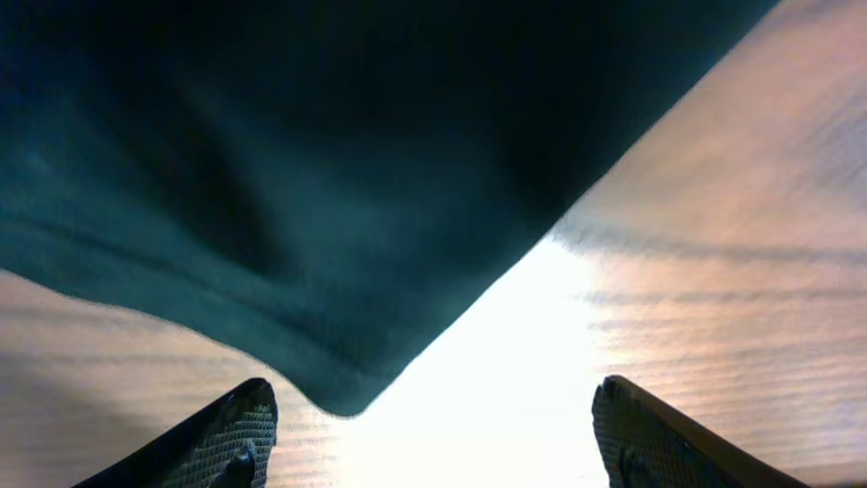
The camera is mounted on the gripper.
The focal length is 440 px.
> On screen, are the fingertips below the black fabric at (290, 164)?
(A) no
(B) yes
(B) yes
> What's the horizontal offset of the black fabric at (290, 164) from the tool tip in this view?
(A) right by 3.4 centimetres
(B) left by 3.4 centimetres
(B) left by 3.4 centimetres
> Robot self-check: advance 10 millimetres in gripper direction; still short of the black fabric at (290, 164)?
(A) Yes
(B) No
(A) Yes
